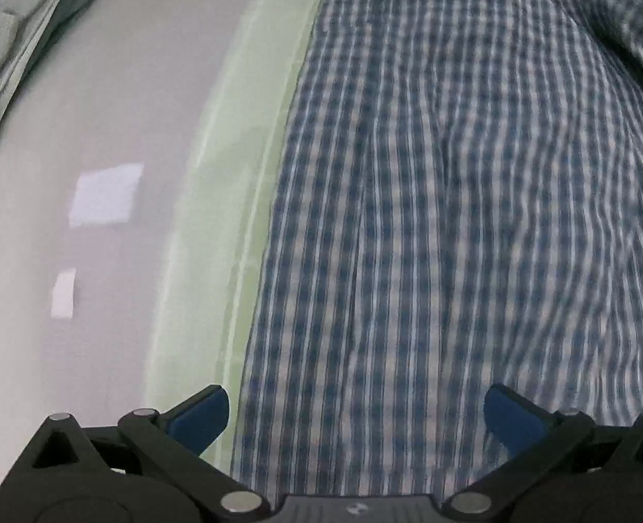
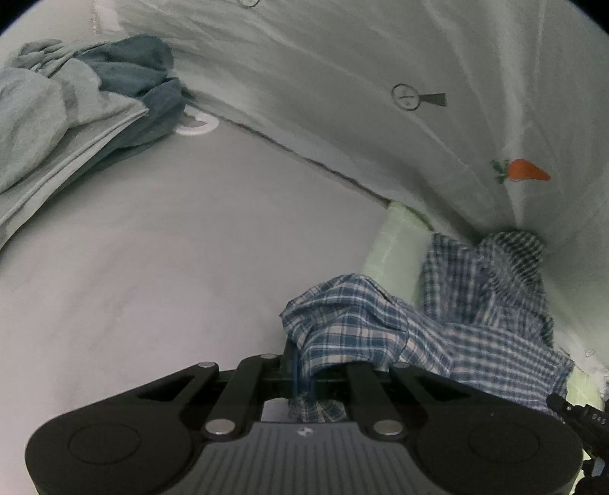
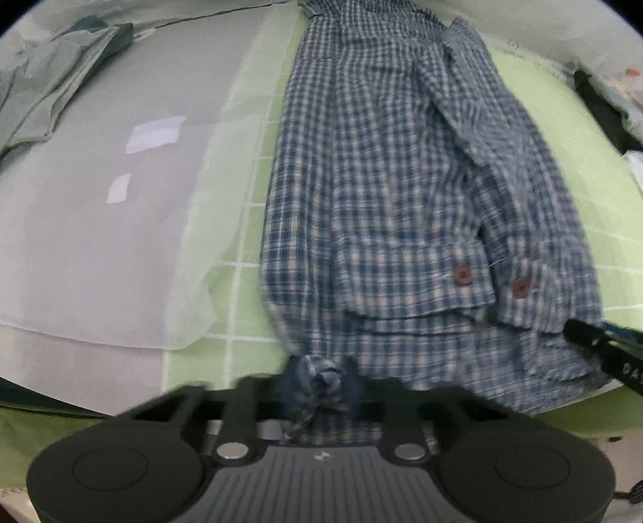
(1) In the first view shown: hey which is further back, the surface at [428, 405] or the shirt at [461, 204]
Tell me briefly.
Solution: My answer is the shirt at [461, 204].
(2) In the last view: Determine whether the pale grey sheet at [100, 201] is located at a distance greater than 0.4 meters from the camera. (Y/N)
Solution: N
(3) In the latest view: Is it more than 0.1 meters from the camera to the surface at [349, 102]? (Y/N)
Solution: Y
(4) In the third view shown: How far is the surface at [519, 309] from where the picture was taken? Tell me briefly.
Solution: Somewhere near 0.173 meters.
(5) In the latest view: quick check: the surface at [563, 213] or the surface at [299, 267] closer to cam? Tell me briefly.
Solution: Pretty sure it's the surface at [299, 267].
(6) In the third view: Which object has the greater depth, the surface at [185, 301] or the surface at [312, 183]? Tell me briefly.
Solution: I think the surface at [312, 183].
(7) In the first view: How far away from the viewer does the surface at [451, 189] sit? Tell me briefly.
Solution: Somewhere near 0.174 meters.
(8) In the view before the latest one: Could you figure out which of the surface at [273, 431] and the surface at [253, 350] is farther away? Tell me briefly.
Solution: It would be the surface at [253, 350].
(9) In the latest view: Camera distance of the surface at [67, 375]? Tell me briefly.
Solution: It's about 0.144 meters away.
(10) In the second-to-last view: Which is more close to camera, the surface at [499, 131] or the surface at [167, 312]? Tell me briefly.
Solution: Looks like the surface at [167, 312].
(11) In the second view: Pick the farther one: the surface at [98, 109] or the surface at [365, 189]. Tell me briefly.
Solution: The surface at [365, 189], by depth.
